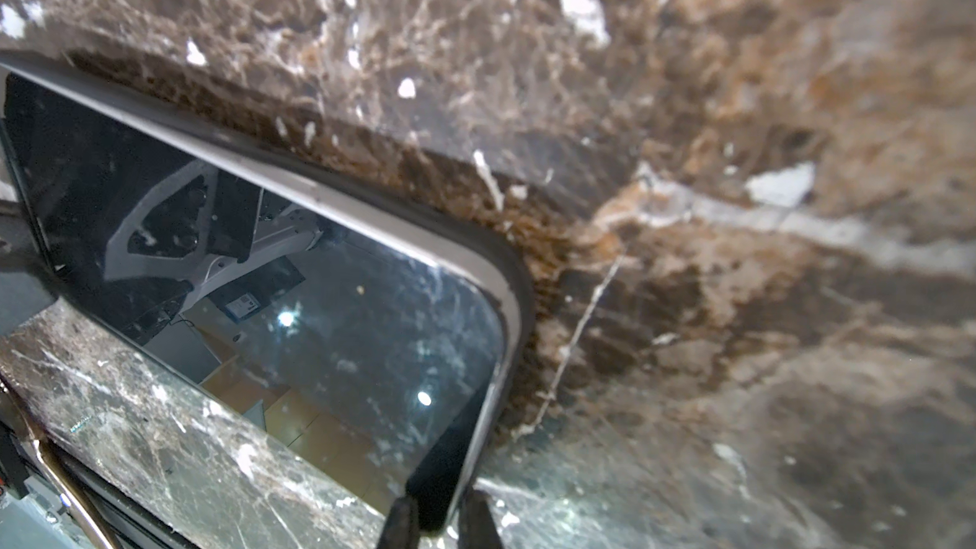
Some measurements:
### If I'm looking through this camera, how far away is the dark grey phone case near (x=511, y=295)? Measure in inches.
2.8

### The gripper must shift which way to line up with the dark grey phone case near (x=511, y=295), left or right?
right

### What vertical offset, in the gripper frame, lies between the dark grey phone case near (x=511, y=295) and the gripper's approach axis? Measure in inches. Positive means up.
2.1

